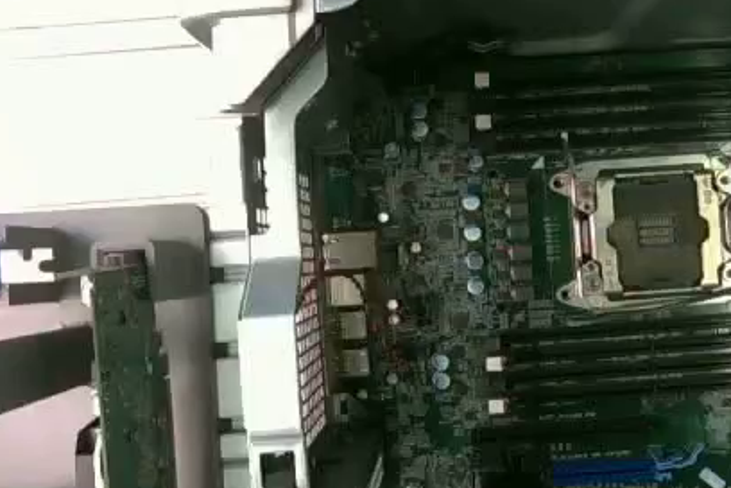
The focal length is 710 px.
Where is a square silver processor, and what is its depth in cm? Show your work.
Pixel: (656, 219)
Edge pixels: (648, 159), (660, 307)
Size in pixels = √((660 - 648)² + (307 - 159)²) = 148 px
True size ≈ 7.5 cm
Depth = focal length × true size / size in pixels = 710 × 7.5 / 148 = 36.0 cm
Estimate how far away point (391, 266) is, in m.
0.356
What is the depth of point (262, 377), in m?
0.204
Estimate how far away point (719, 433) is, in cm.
35.6
